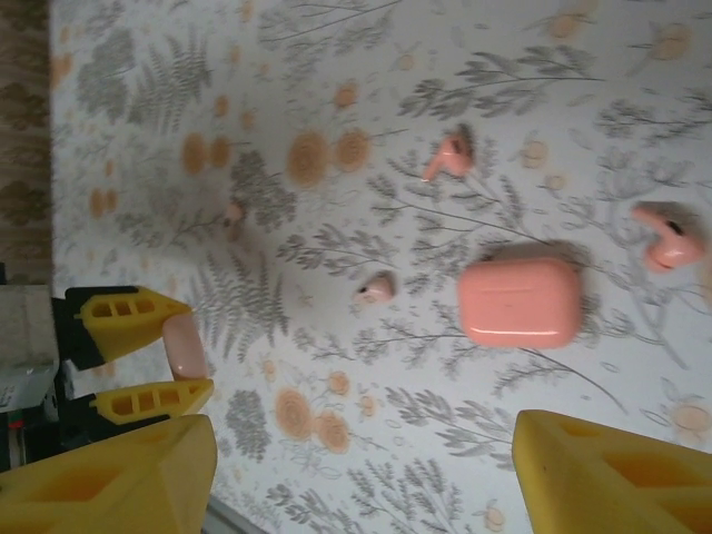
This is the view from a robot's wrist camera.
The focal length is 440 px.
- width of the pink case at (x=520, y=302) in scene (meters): 0.057
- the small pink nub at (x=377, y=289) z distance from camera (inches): 10.7
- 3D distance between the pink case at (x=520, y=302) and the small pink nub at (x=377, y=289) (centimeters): 9.2
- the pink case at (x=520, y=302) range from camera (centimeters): 21.0
